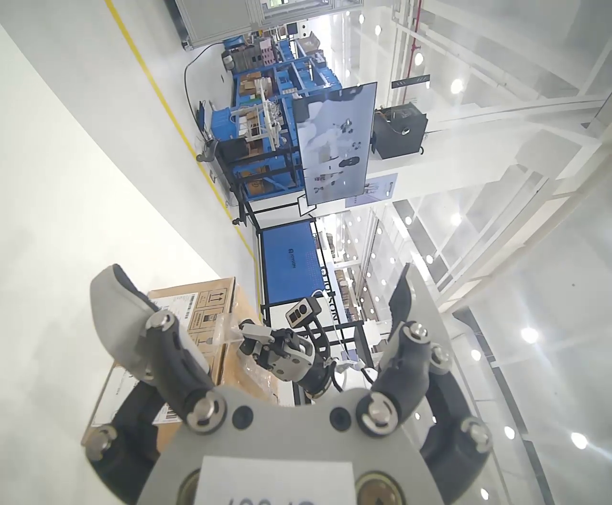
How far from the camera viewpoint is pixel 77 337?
26.8 centimetres

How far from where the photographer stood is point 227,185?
3.110 meters

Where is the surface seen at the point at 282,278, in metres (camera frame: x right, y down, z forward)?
(-0.159, 0.360, 3.792)

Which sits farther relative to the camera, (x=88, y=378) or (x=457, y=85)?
(x=457, y=85)

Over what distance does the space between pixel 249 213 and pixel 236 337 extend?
3.577 m

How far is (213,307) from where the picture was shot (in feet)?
1.172

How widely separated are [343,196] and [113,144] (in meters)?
2.764

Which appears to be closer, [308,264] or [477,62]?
[308,264]

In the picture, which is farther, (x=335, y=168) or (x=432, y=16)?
(x=432, y=16)

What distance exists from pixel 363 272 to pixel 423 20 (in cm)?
1110.2

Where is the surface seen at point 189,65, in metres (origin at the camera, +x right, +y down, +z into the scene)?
(-1.172, -2.166, 2.472)

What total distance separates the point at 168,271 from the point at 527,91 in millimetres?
9777

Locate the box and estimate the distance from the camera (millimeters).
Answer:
(211, 305), 360 millimeters

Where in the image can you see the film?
(223, 334)

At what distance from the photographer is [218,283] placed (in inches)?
15.42

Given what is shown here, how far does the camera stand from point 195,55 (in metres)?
2.767

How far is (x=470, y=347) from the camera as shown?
260.11 inches

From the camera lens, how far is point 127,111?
134.8cm

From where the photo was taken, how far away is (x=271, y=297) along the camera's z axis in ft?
12.056
